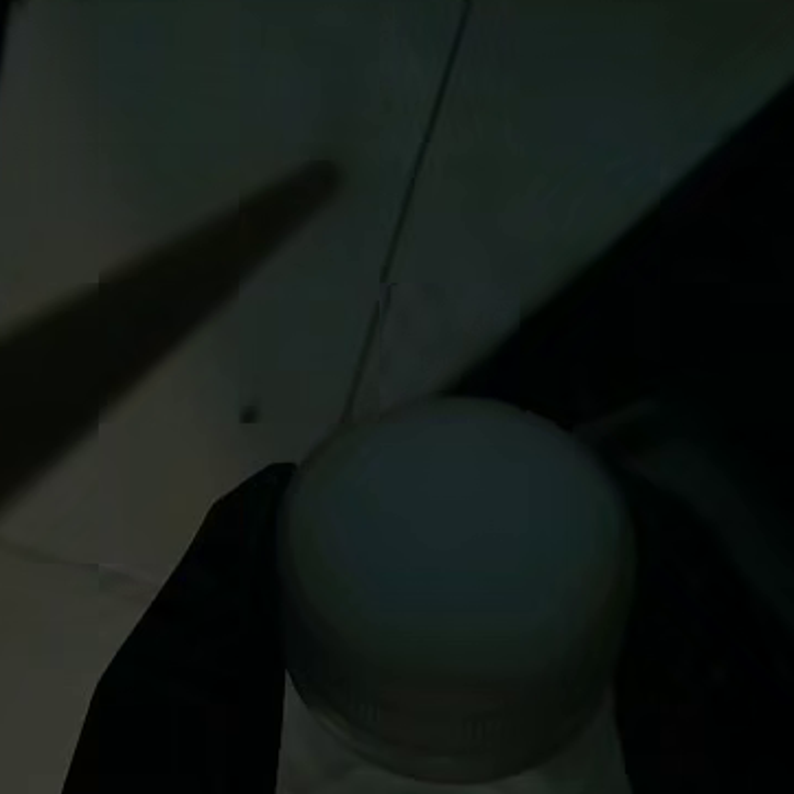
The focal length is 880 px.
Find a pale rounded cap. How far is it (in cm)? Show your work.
Location: (455, 562)
Edge pixels: (284, 590), (630, 590)
Apparent size = 630 - 284 = 346 px
True size: about 3.3 cm
Distance from the camera = focal length * true size / apparent size = 880 * 3.3 / 346 = 8.4 cm
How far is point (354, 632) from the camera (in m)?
0.078
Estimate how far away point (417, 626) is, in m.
0.077
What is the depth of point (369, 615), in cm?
7.8
